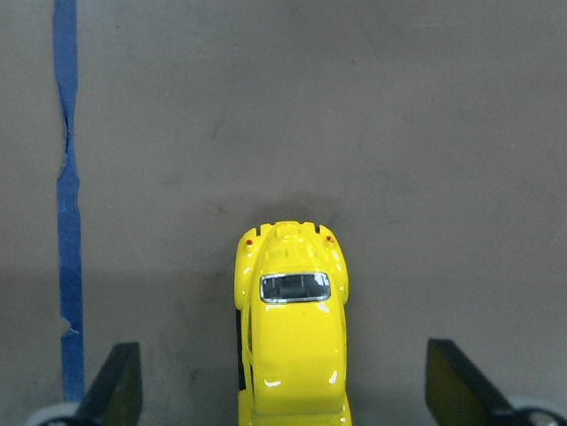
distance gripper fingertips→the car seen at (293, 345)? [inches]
about 0.4in
